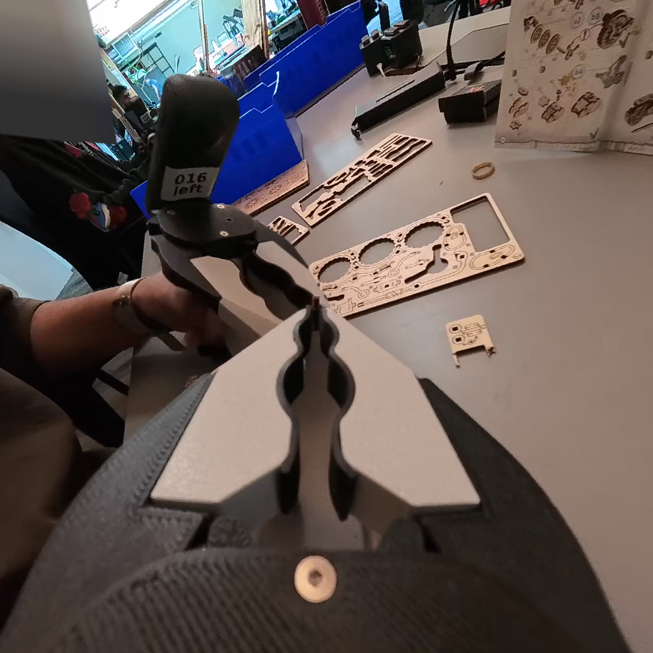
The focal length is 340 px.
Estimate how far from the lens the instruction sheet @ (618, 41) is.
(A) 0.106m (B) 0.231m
B
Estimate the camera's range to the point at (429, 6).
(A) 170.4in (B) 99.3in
B
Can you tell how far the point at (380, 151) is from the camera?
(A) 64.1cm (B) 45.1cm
B
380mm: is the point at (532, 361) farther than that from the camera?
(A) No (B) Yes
A
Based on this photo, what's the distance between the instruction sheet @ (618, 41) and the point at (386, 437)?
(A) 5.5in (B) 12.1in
B
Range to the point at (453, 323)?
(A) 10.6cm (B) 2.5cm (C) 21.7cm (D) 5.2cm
C
